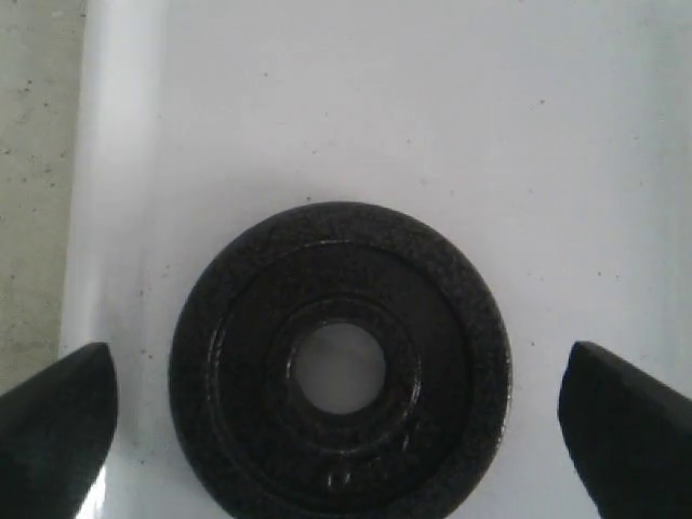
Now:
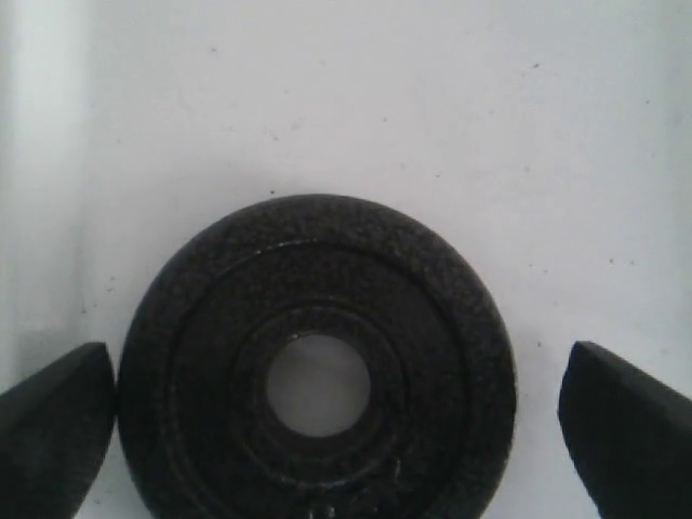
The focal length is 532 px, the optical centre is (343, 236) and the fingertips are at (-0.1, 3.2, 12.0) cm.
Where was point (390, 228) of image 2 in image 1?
[411, 234]
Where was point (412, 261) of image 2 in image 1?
[428, 262]
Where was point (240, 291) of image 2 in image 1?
[279, 282]
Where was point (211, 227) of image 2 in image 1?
[258, 225]
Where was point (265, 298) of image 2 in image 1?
[300, 289]
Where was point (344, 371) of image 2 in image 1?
[364, 356]
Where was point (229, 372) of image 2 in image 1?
[266, 350]
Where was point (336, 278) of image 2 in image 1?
[362, 274]
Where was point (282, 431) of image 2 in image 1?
[309, 407]
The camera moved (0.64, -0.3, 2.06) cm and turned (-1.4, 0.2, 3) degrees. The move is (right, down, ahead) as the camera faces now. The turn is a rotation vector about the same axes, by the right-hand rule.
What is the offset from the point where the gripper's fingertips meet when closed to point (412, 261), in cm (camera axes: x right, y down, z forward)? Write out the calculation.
Same point in image 1: (428, 262)
Lens distortion: small
Corrected for the turn = (428, 262) rotated by (1.4, -0.2, -3) degrees = (427, 245)
Shift in y = 245 - 261 = -16 px
Pixels from centre = 245 - 236 = 9 px
Depth = (focal length * move down - pixels from centre * move ahead) / shift = (532 * (-0.3) - 9 * 2.06) / (-16) = (-159.6 - 18.54) / (-16) = -178.14 / (-16) = 11.1 cm
Right of the camera = (x - centre x) * depth / focal length = (412 - 343) * 11.1 / 532 = 1.4 cm
Down from the camera = (y - centre y) * depth / focal length = (261 - 236) * 11.1 / 532 = 0.5 cm
From the fingertips = (right, down, depth) - fingertips = (1.4, 0.5, 11.1) - (-0.1, 3.2, 12.0) = (1.5, -2.7, -0.9) cm
Would the fingertips close on that exact spot? no
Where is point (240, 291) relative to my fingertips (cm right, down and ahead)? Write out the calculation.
Same point in image 1: (279, 282)
Lens distortion: small
Corrected for the turn = (279, 282) rotated by (1.4, -0.2, -3) degrees = (279, 272)
Shift in x = 279 - 240 = 39 px
Pixels from centre = 279 - 343 = -64 px
Depth = (focal length * move right - pixels from centre * move ahead) / shift = (532 * 0.64 - (-64) * 2.06) / 39 = (340.48 - (-131.84)) / 39 = 472.32 / 39 = 12.1 cm
Right of the camera = (x - centre x) * depth / focal length = (240 - 343) * 12.1 / 532 = -2.3 cm
Down from the camera = (y - centre y) * depth / focal length = (291 - 236) * 12.1 / 532 = 1.3 cm
From the fingertips = (right, down, depth) - fingertips = (-2.3, 1.3, 12.1) - (-0.1, 3.2, 12.0) = (-2.2, -1.9, 0.1) cm
Would the fingertips close on that exact spot? maybe
